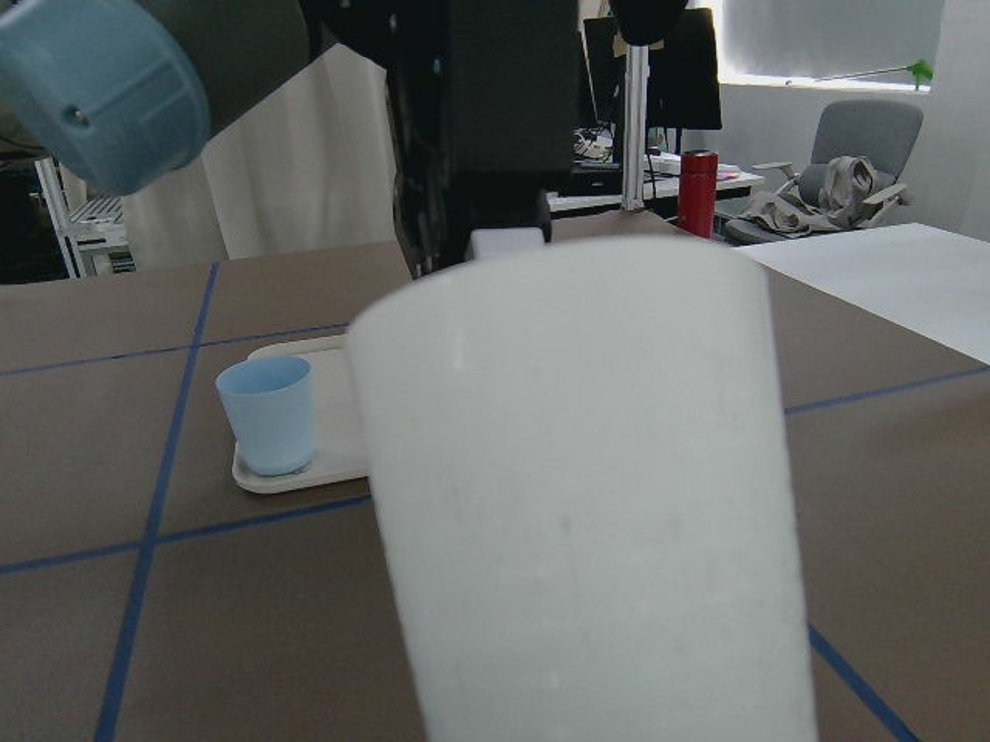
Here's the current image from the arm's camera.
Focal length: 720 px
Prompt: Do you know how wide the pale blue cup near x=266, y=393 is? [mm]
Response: The pale blue cup near x=266, y=393: about 66 mm.

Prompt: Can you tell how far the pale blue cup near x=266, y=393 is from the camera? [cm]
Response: About 56.4 cm from the camera.

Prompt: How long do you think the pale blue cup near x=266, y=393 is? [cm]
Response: Roughly 10.0 cm.

